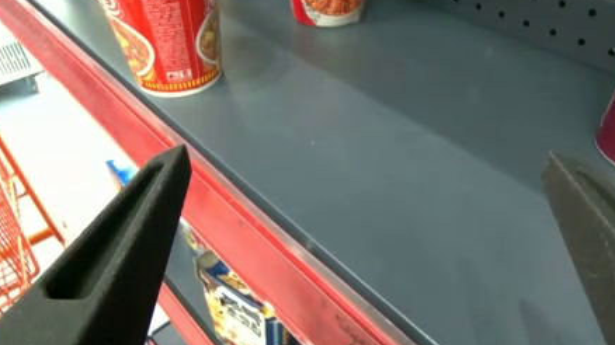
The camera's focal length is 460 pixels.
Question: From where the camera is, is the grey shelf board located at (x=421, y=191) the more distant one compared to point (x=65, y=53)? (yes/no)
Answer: no

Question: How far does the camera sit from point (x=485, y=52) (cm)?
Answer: approx. 40.7cm

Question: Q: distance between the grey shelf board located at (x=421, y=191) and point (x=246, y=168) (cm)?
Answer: approx. 11.8cm

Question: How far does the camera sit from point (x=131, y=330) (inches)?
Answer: approx. 3.5in

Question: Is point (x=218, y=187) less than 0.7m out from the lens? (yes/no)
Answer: yes

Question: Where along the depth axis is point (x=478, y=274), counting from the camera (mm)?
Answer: approx. 247mm

